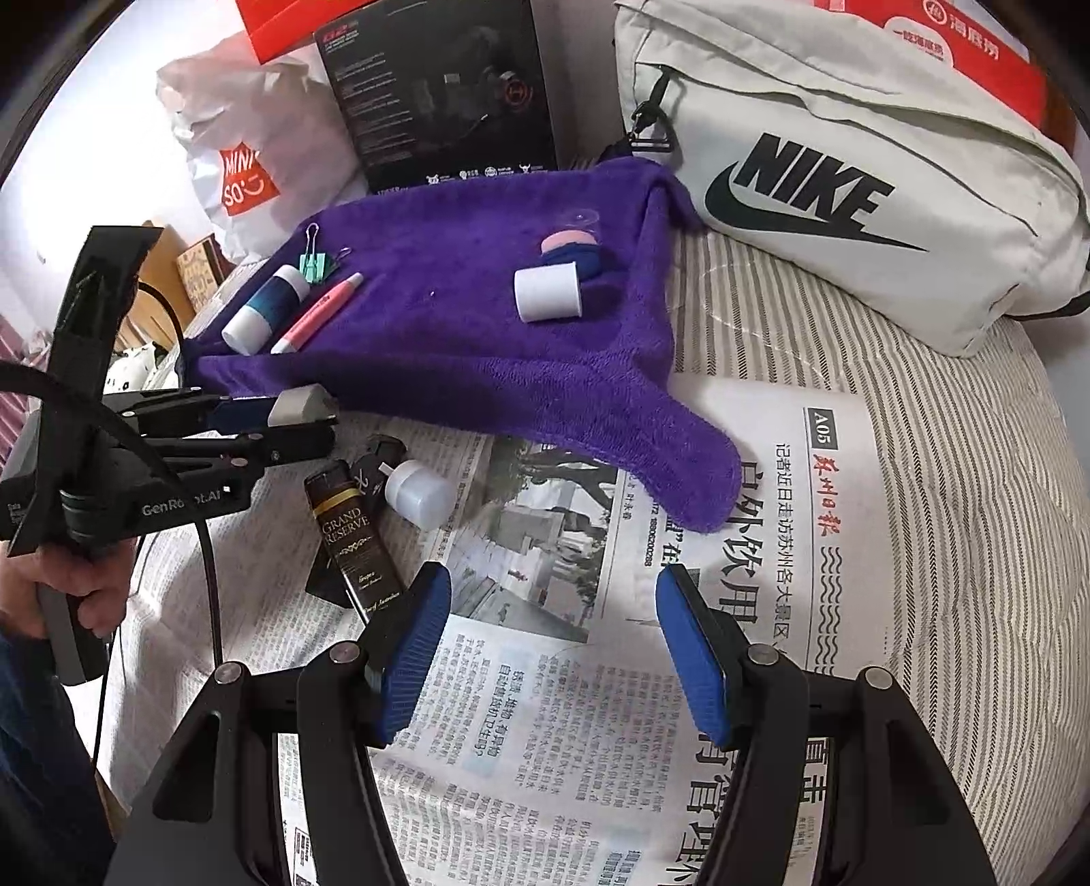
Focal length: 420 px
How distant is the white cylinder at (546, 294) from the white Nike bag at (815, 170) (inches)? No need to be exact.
Approx. 7 inches.
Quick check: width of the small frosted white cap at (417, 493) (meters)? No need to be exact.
Approx. 0.03 meters.
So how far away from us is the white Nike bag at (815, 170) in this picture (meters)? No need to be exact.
Approx. 0.15 meters.
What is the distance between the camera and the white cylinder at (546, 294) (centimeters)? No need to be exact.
Approx. 19 centimeters.
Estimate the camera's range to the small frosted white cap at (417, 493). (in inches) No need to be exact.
Approx. 6 inches.
